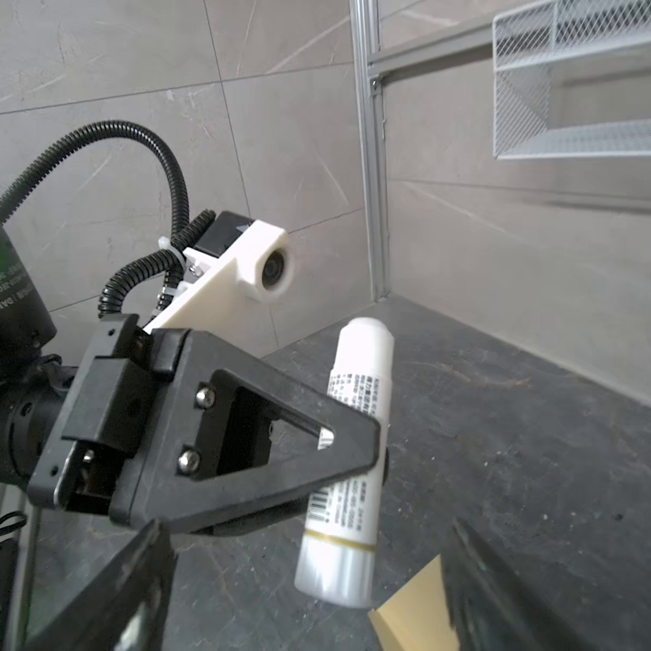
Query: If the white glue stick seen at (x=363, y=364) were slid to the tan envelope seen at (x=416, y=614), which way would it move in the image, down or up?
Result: down
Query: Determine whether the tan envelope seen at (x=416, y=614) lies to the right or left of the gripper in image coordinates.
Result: right
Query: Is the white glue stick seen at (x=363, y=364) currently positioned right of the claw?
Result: yes
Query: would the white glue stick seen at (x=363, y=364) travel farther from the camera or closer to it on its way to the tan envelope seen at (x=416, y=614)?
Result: farther
